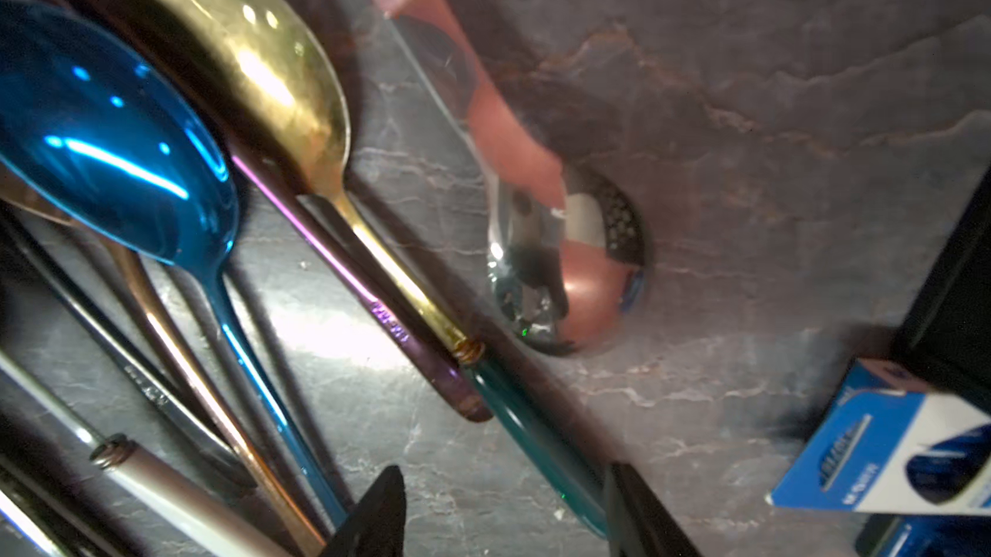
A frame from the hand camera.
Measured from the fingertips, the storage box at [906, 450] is 13 cm away.
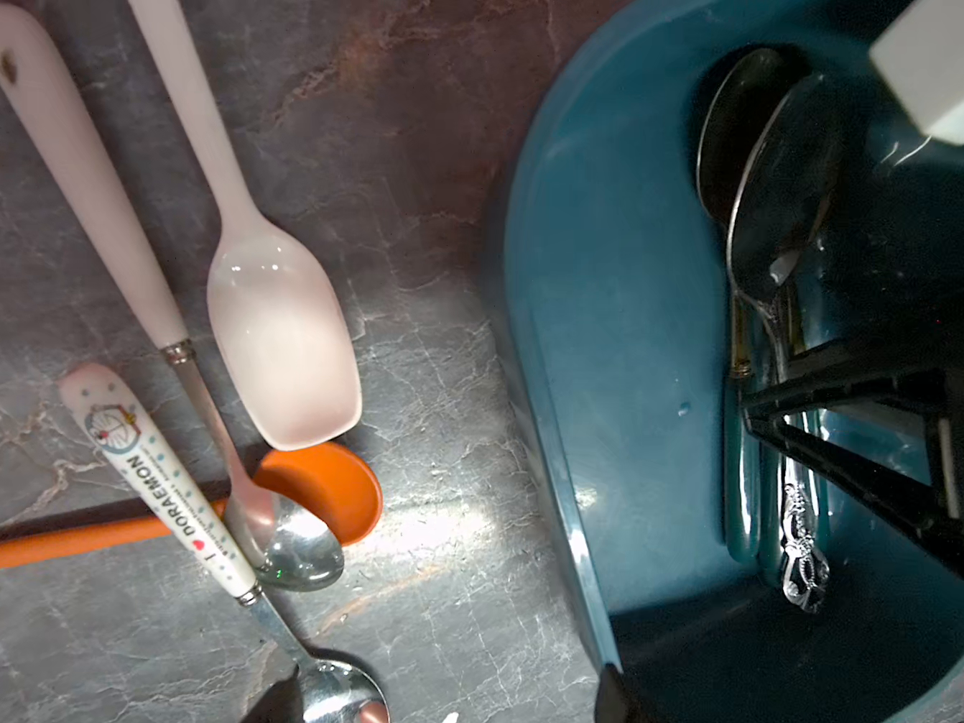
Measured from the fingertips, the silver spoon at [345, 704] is 11 cm away.
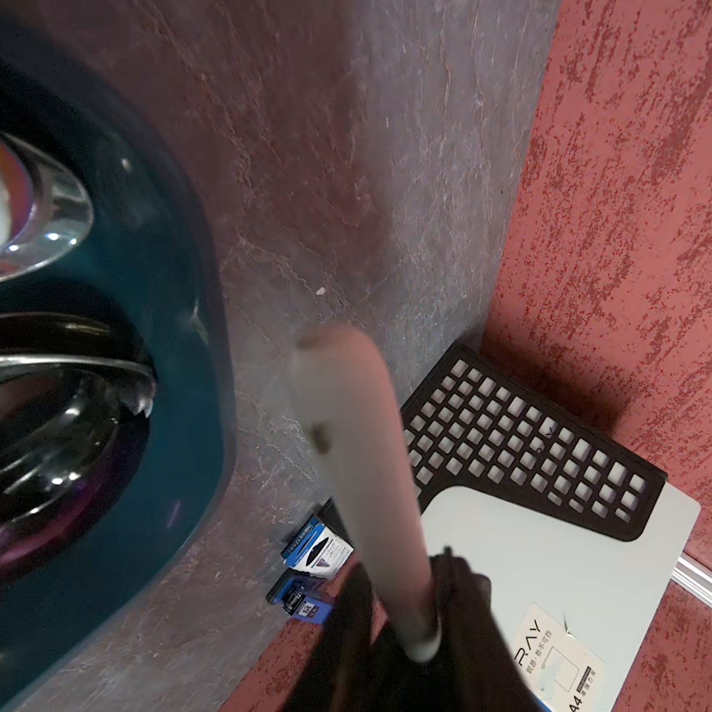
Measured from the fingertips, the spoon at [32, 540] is 11 cm away.
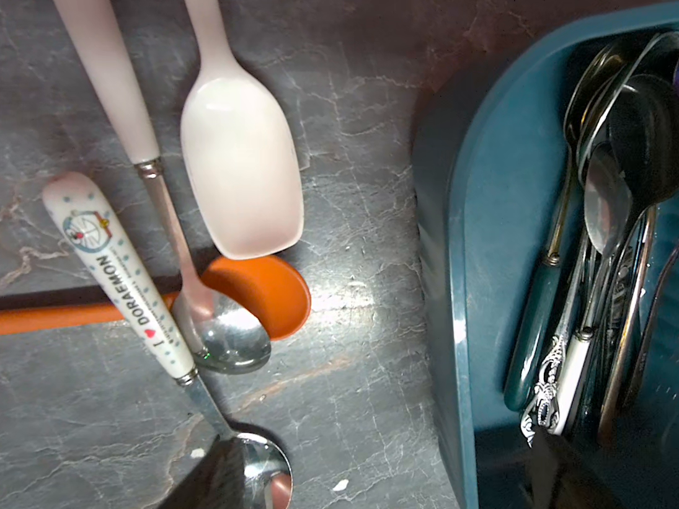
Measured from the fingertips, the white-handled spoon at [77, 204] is 11 cm away.
